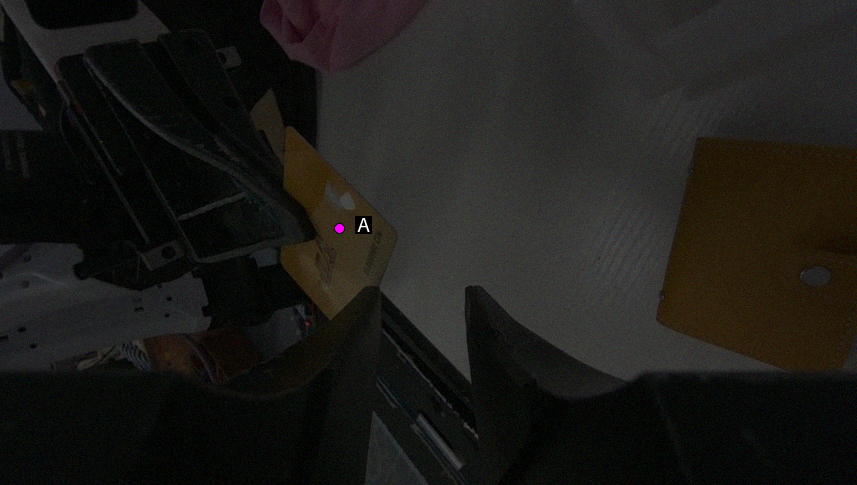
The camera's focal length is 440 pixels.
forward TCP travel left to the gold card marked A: 2cm.
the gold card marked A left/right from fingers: Left 3cm.
